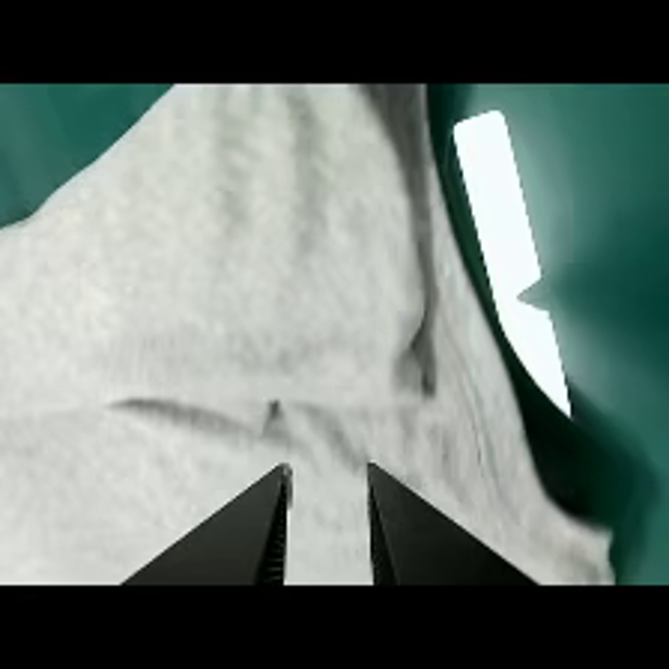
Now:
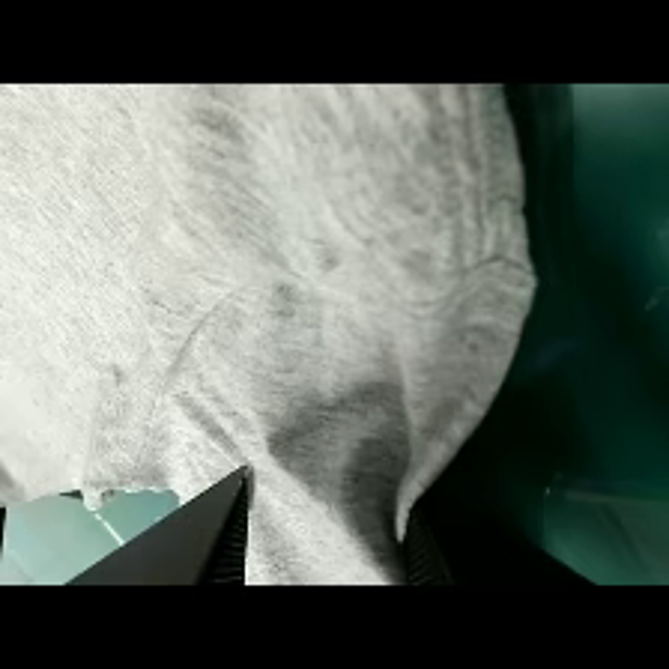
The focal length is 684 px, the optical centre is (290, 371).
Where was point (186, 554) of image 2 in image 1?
on the gripper
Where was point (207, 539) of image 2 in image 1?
on the gripper
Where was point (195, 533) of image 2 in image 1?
on the gripper
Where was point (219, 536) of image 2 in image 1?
on the gripper
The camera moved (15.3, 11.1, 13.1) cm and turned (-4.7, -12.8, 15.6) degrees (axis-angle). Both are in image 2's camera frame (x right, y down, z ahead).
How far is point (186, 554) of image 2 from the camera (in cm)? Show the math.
Same point in image 1: it moves with the camera, so can't triangulate
Depth by eye ≈ 14.0 cm
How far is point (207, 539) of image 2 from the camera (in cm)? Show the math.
Same point in image 1: it moves with the camera, so can't triangulate
Depth by eye ≈ 14.8 cm
